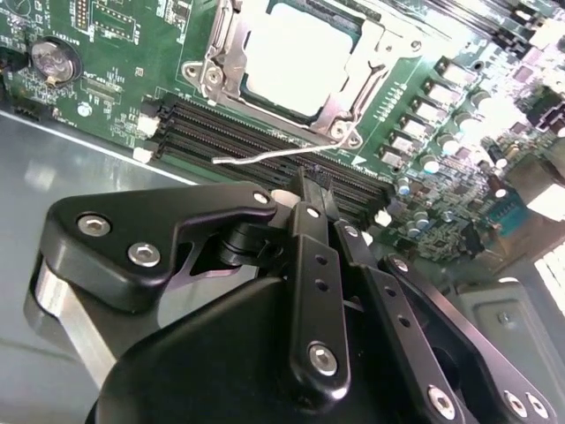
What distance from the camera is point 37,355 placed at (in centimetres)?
12.6

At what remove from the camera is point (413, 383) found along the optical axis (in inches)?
2.61

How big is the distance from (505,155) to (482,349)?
137mm

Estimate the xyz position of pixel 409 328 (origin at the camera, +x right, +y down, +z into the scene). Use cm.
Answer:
(3.0, 2.8, 8.1)

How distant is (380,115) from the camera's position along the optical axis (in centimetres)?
18.4

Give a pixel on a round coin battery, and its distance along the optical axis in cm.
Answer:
(55, 56), 17.3 cm

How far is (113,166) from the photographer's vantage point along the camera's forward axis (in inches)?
7.97

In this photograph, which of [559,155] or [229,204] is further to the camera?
[559,155]

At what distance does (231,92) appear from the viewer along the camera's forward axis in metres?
0.175

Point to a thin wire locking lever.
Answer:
[265, 156]

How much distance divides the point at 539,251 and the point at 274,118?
6.50 inches

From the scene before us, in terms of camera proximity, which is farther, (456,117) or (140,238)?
(456,117)

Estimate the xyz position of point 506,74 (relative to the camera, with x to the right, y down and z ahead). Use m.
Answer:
(0.107, -0.065, 0.165)

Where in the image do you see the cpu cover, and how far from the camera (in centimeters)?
[274, 111], 18.3 centimeters

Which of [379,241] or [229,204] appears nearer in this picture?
[229,204]

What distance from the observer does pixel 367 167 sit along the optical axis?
207 mm

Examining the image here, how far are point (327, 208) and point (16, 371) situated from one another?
126 millimetres

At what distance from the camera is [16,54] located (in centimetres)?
17.7

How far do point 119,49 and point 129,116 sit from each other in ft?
0.120

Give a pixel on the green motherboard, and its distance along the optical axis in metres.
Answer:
[115,35], 0.169 metres

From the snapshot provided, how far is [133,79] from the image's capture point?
18.3 centimetres
